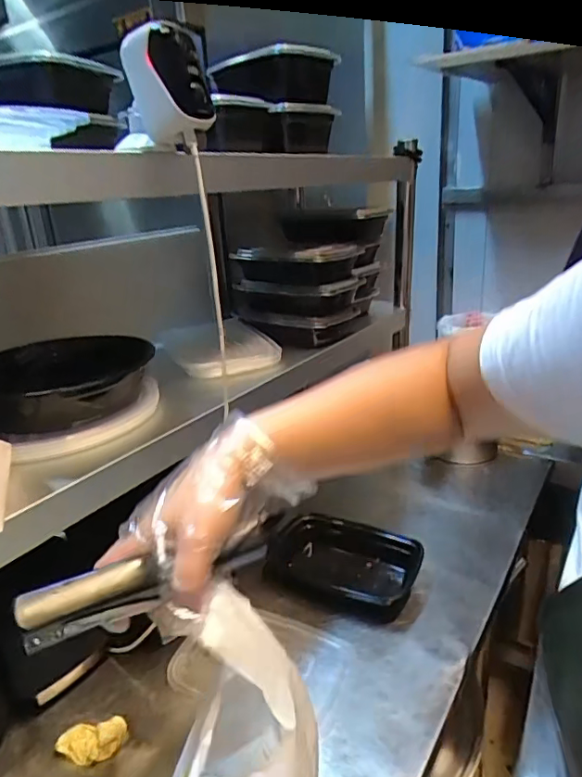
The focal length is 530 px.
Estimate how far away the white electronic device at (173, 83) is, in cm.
49.3
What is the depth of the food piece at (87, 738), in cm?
55.0
